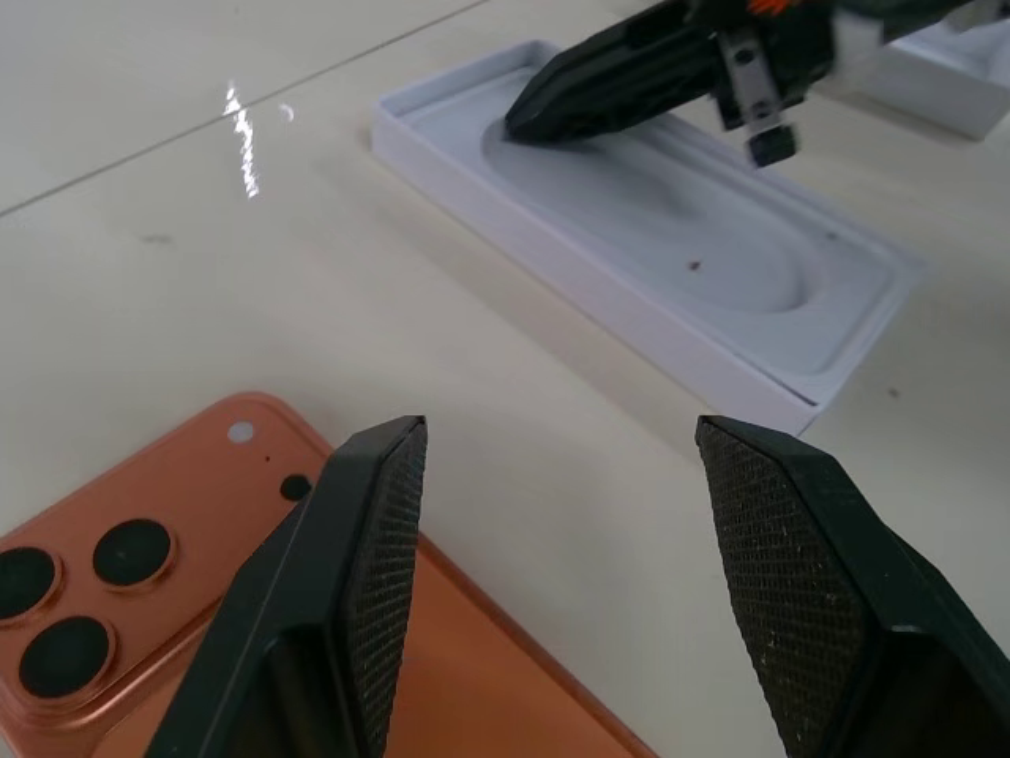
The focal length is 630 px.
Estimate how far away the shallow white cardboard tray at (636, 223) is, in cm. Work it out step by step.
Actual size ≈ 18.0 cm
Opposite edges: (412, 85), (859, 361)
Apparent size = √((859 - 412)² + (361 - 85)²) = 525 px
Distance = focal length × actual size / apparent size = 630 × 18.0 / 525 = 21.6 cm
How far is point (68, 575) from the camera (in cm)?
12.2
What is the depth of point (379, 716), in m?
0.072
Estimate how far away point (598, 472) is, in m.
0.169
